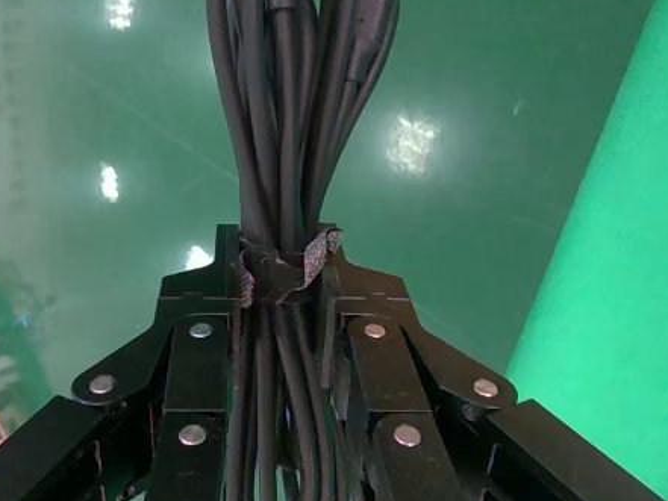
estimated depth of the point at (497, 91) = 0.467 metres
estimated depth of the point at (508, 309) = 0.502 metres
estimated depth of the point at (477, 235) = 0.504 metres
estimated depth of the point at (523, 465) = 0.101 metres
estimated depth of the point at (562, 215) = 0.457 metres
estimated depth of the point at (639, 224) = 0.423 metres
